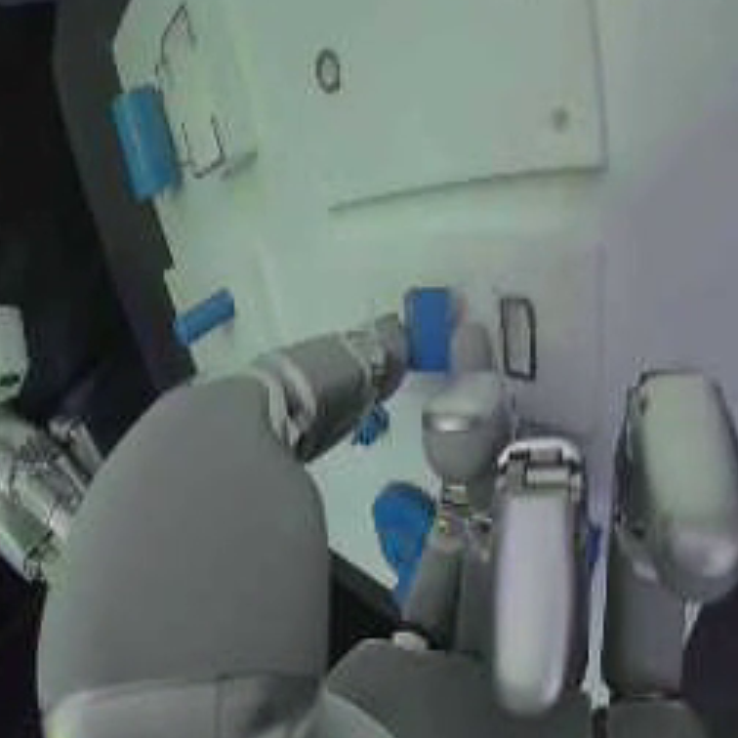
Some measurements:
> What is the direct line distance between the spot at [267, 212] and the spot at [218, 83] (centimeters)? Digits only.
5.7
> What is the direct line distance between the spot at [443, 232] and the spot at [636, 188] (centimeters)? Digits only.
6.3
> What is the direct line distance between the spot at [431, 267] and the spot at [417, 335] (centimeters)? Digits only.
2.0
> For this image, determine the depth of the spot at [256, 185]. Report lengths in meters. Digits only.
0.191
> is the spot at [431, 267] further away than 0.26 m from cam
no
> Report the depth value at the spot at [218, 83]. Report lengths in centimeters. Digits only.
16.2
